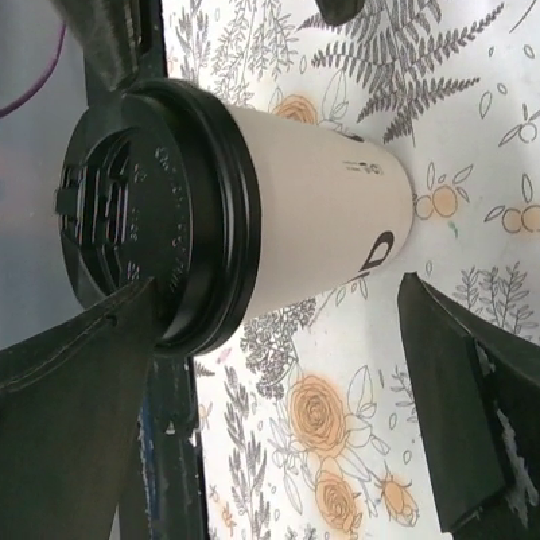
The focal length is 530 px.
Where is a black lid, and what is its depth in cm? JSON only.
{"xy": [158, 193], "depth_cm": 15.1}
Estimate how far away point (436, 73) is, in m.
0.220
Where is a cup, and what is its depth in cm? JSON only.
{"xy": [251, 210], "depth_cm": 14.4}
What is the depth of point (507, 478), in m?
0.080
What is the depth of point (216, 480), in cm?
33.1
